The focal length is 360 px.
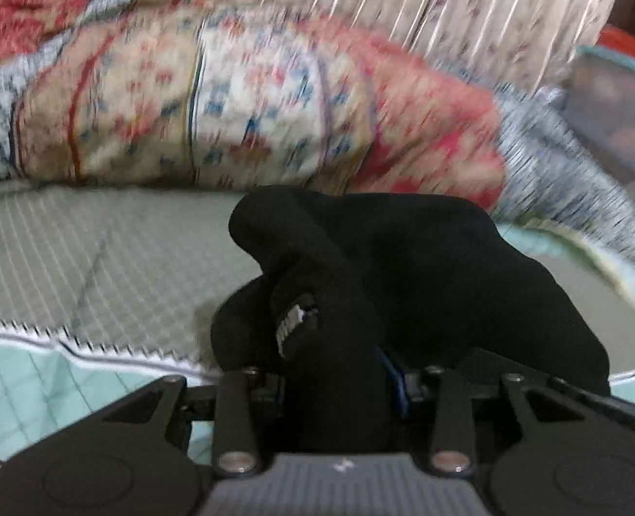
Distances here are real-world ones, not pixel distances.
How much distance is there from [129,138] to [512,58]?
3.660ft

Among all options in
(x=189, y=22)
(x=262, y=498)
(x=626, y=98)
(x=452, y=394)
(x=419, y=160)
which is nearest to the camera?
(x=262, y=498)

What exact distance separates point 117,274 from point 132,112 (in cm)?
12.9

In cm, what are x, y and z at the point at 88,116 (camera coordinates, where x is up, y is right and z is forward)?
(11.4, -18.5, 23.3)

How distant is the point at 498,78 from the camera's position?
935 mm

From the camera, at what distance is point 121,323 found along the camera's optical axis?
0.191 meters

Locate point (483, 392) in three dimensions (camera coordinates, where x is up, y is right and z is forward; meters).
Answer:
(-0.037, 0.045, 0.088)

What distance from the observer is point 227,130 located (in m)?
0.272

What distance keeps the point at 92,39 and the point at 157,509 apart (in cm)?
45.0

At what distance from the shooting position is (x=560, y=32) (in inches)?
31.25

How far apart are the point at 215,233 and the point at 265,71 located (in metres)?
0.151

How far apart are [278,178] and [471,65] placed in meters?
0.921

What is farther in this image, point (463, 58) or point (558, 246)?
point (463, 58)

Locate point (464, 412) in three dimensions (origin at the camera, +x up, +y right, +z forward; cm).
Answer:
(-3.5, 3.3, 7.2)

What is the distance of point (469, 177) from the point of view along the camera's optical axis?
0.367 meters

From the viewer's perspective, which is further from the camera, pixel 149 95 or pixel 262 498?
pixel 149 95

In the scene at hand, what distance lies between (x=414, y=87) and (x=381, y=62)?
0.161 ft

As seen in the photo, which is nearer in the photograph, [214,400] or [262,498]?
[262,498]

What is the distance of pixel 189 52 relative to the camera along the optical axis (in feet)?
0.941

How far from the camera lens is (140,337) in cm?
18.8

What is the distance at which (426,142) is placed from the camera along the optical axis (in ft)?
1.092

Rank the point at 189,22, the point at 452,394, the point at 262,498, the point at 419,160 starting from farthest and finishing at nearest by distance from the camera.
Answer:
the point at 189,22
the point at 419,160
the point at 452,394
the point at 262,498

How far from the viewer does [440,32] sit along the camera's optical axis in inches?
32.51
